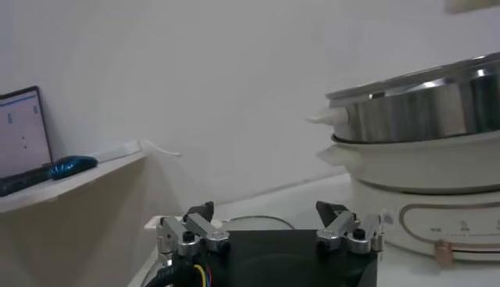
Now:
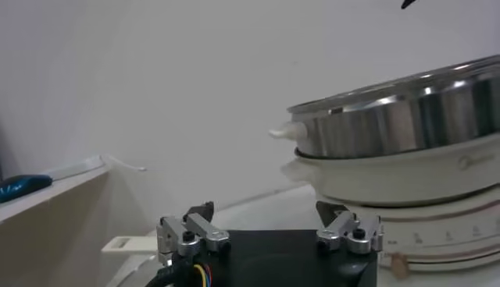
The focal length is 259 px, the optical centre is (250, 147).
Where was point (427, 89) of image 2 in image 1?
[480, 71]
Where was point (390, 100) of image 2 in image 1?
[437, 83]
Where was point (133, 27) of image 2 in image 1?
[171, 17]
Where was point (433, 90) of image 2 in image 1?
[487, 72]
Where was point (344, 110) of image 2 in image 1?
[387, 94]
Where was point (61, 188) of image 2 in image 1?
[104, 170]
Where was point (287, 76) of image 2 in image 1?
[321, 64]
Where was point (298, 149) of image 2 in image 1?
[334, 134]
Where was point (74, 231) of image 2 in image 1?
[114, 211]
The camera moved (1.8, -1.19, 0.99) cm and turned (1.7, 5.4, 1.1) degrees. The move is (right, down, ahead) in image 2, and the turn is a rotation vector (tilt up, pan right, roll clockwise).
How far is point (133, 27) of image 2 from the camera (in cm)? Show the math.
In image 1: (171, 17)
Lens distortion: small
With the camera's turn undone = (171, 17) rotated by (-1.7, -5.4, -1.1) degrees = (142, 24)
Shift in x = 142 - 133 = 9 px, too small to triangulate
Depth by eye ≈ 63.5 cm
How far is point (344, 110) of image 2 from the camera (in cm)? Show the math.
In image 1: (387, 94)
Lens distortion: small
With the camera's turn undone = (387, 94) rotated by (-1.7, -5.4, -1.1) degrees = (356, 102)
Shift in x = 356 - 344 = 12 px
Pixels from centre = 356 - 250 = 106 px
Depth = (focal length · move right - pixels from centre · move ahead) / shift = (259 · 1.8 - 106 · 0.99) / 12 = (466.2 - 104.94) / 12 = 361.26 / 12 = 30.1 cm
